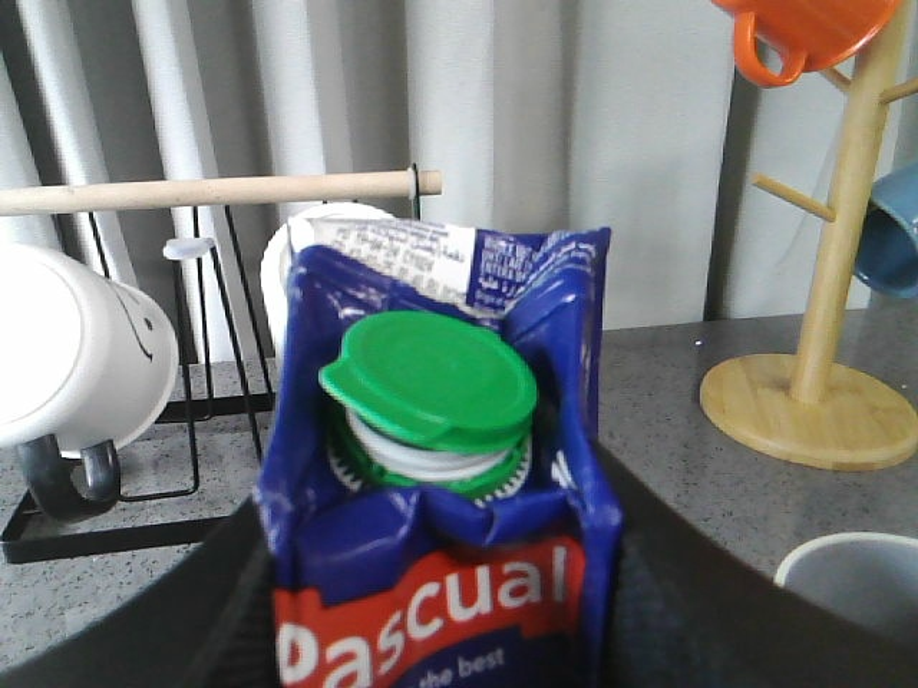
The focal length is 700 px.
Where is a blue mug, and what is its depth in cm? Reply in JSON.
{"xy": [887, 251], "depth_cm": 43.8}
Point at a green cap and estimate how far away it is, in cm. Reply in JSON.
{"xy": [435, 380], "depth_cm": 10.1}
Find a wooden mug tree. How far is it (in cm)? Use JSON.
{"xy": [808, 409], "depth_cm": 46.1}
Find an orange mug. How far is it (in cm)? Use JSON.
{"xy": [814, 35], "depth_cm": 34.2}
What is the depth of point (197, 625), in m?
0.065
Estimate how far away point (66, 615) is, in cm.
32.9
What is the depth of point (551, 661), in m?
0.075
